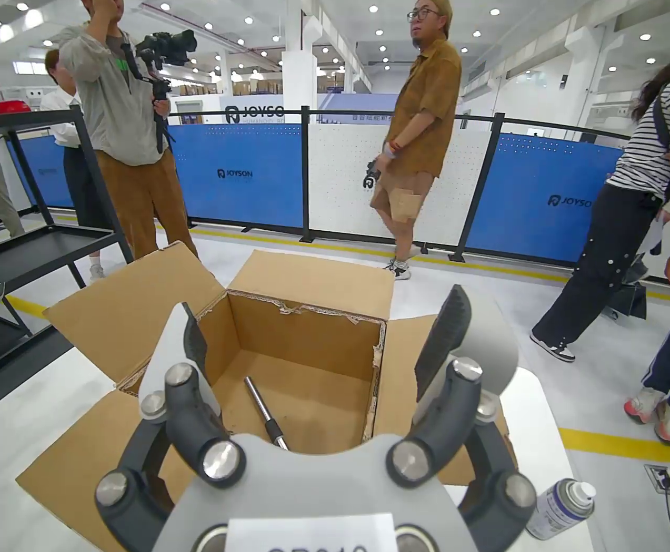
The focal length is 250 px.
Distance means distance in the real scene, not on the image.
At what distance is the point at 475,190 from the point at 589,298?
132.7 cm

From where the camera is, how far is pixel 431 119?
52.82 inches

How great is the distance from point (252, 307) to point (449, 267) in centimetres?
213.7

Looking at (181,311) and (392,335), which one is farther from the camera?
(392,335)

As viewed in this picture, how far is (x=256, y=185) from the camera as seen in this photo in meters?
2.54

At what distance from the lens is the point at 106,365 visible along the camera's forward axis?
0.29 meters

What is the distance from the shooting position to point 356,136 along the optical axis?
7.133ft

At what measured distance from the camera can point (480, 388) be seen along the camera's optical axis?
0.07 meters

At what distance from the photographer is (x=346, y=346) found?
442mm

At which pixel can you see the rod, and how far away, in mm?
(263,409), 408 mm

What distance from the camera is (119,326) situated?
1.036 feet

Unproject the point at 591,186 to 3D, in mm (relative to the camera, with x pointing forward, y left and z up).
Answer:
(1996, -2153, 747)

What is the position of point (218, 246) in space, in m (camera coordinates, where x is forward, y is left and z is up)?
(2.419, 1.133, 0.261)

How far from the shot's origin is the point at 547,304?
185.4 centimetres

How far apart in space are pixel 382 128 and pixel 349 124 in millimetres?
290

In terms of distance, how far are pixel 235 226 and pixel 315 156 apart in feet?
4.05

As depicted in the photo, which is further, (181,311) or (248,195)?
(248,195)

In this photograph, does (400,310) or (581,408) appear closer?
(581,408)
